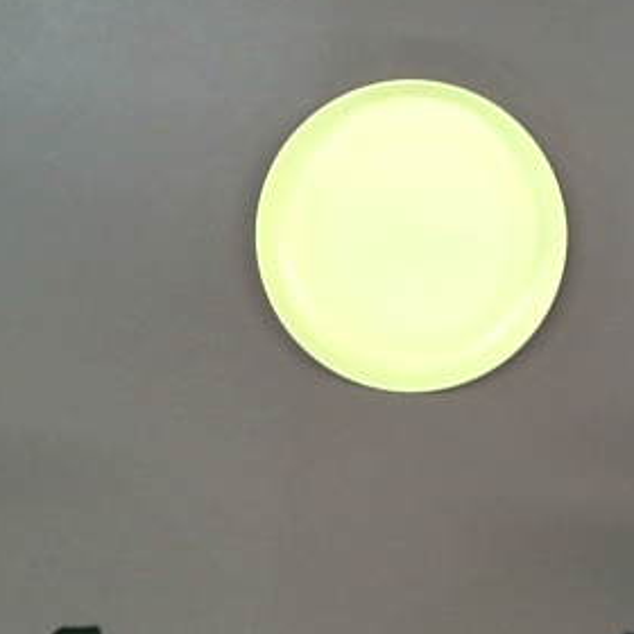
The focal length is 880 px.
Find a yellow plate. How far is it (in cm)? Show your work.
Pixel: (410, 209)
Endpoints: (410, 80), (410, 390)
Size in pixels = 390 - 80 = 310 px
Actual size ≈ 18.6 cm
Depth = focal length × actual size / size in pixels = 880 × 18.6 / 310 = 52.8 cm
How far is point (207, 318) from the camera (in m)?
0.548
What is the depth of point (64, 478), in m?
0.565
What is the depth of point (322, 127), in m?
0.516
